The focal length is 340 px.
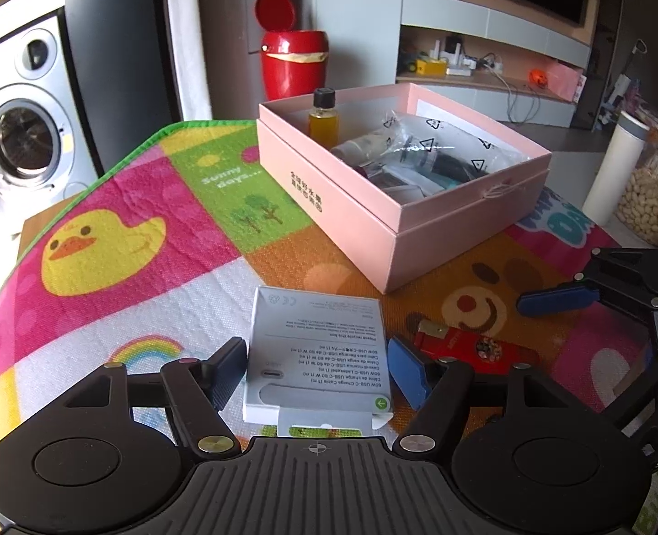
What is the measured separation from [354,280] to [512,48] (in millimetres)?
2592

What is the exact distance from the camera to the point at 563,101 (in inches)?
74.31

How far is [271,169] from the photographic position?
1.008ft

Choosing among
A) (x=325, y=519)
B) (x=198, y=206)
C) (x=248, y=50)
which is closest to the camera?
(x=325, y=519)

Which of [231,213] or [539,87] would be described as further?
[539,87]

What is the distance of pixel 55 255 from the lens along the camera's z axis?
225 millimetres

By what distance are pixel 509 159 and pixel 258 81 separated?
1.269 metres

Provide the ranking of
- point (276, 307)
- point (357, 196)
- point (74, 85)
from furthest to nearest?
point (74, 85) → point (357, 196) → point (276, 307)

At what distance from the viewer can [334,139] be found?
30.5 centimetres

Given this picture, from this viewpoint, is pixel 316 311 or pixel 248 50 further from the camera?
pixel 248 50

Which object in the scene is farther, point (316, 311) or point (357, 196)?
point (357, 196)

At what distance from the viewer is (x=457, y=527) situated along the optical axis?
3.7 cm

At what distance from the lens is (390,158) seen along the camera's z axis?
0.288 meters

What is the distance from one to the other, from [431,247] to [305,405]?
0.131m

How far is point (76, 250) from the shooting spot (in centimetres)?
23.2

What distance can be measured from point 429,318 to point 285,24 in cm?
134.2

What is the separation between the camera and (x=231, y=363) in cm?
12.0

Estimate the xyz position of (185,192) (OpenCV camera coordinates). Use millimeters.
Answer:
(-134, -70, 296)

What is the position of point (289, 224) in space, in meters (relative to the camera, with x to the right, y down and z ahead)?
(-0.031, -0.033, 0.266)

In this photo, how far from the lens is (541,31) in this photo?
4.835ft

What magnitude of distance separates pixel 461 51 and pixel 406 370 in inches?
91.68

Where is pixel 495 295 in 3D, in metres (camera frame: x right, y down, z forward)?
(0.117, 0.020, 0.220)

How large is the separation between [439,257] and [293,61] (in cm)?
106.2
